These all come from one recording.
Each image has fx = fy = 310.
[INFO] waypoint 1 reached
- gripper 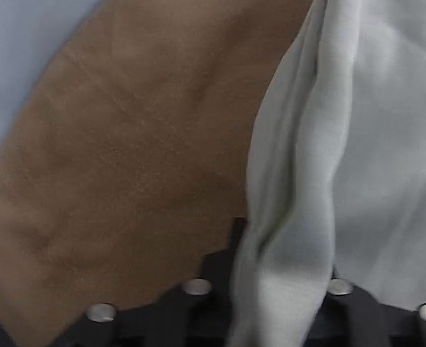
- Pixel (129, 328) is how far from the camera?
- ~7.3cm
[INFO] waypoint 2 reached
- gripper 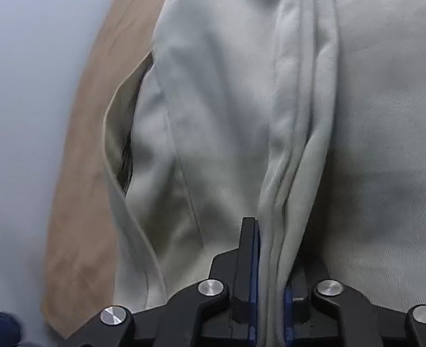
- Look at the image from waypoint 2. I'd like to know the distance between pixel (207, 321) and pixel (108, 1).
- ~50.9cm
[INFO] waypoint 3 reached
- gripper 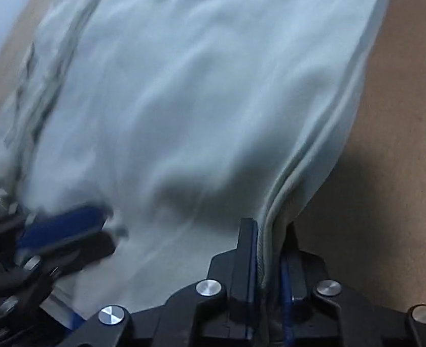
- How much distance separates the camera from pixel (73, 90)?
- ~26.6cm
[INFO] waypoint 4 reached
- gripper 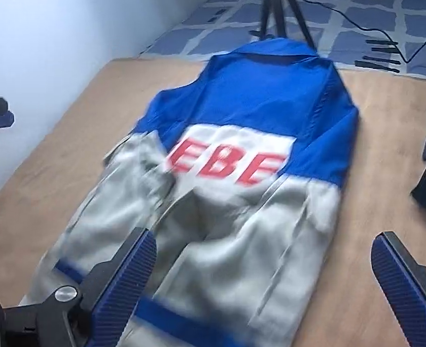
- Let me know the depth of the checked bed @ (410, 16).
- ~51.7cm
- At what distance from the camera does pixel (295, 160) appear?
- ~33.6cm
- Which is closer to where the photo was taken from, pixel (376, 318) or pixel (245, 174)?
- pixel (376, 318)
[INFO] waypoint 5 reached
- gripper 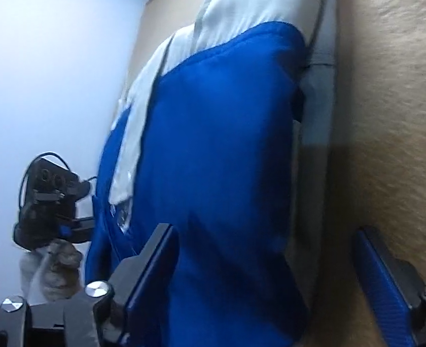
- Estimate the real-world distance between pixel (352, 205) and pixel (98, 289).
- ~9.4cm
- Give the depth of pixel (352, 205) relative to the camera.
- ~11.2cm
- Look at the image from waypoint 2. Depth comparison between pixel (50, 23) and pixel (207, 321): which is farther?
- pixel (50, 23)
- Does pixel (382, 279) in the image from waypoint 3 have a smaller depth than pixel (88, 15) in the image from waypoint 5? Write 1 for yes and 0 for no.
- 1
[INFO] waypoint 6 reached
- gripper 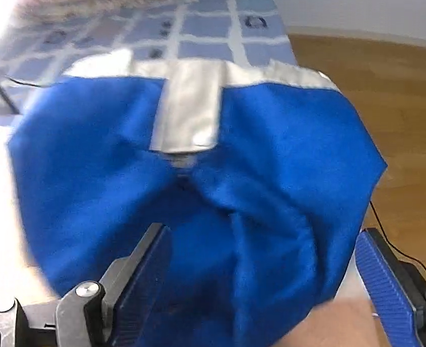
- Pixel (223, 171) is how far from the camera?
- ~25.0cm
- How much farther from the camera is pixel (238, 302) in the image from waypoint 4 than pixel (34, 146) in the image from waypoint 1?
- 9.6cm
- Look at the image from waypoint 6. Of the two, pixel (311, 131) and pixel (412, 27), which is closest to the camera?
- pixel (311, 131)
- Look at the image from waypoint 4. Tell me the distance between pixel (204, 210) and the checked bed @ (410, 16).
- ~61.5cm
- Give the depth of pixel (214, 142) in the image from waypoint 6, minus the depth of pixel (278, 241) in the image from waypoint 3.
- 16.7cm
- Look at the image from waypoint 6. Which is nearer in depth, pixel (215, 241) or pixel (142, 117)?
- pixel (215, 241)
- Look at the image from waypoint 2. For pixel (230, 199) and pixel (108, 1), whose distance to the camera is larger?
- pixel (108, 1)
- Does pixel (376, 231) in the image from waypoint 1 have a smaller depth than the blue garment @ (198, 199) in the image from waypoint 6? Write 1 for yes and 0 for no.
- 1
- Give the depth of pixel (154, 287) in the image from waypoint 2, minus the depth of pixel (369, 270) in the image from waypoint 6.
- 5.6cm
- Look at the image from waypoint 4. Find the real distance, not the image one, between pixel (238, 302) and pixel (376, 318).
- ~12.3cm
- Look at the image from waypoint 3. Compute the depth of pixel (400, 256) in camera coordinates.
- ~12.1cm
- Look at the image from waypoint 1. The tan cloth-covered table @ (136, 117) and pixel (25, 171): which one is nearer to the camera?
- the tan cloth-covered table @ (136, 117)
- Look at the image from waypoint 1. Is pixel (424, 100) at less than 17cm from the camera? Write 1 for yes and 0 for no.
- 1
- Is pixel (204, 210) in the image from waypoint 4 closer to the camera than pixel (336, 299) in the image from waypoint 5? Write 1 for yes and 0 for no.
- 0
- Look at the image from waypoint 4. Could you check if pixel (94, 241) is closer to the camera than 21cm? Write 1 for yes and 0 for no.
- 0
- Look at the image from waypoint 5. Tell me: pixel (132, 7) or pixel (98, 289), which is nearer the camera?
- pixel (98, 289)
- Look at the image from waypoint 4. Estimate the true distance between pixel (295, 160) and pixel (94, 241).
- ~24.7cm
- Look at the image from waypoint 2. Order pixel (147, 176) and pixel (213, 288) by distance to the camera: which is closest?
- pixel (213, 288)
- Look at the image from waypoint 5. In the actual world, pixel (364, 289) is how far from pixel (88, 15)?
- ~70.2cm
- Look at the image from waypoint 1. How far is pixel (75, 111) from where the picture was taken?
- ~15.3cm
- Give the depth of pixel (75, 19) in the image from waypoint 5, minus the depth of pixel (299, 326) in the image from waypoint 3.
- 50.0cm
